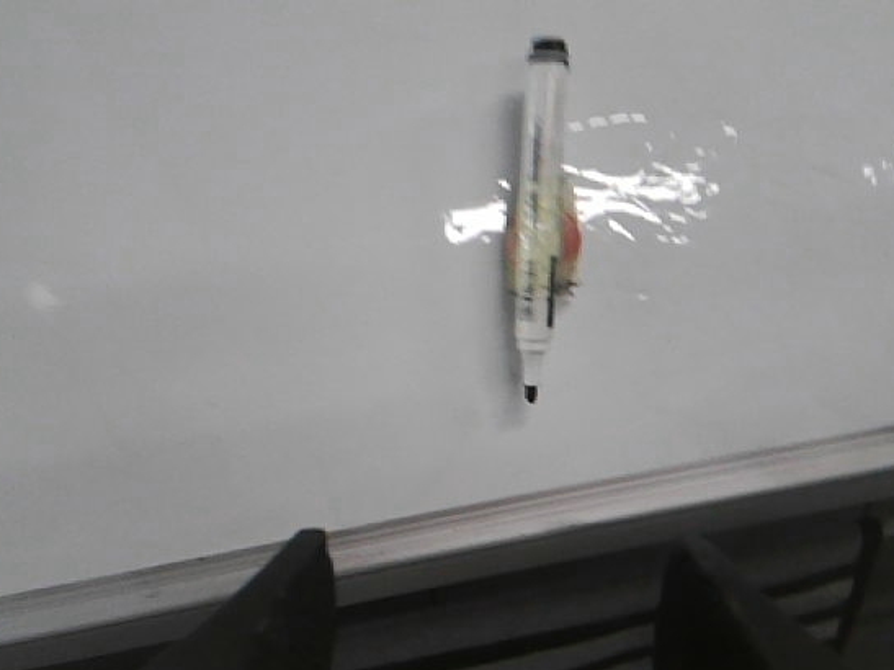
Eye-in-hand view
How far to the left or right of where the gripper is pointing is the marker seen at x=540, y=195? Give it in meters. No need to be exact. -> Right: 0.02 m.
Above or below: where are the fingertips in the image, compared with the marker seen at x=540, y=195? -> Below.
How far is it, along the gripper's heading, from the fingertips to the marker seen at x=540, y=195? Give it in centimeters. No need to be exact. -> 21 cm.
